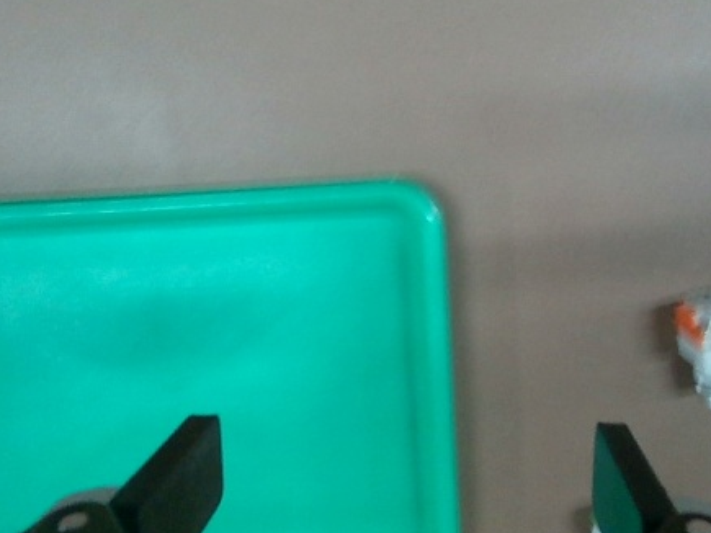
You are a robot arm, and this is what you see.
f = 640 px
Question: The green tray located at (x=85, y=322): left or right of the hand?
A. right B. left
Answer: B

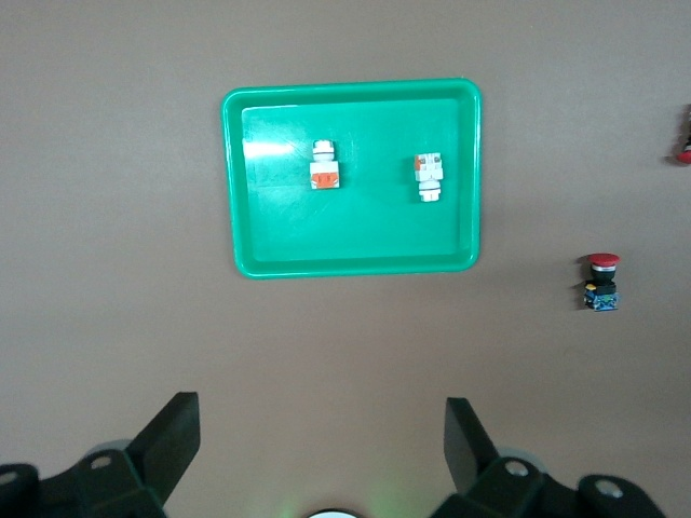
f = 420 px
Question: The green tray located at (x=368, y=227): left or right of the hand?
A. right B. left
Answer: A

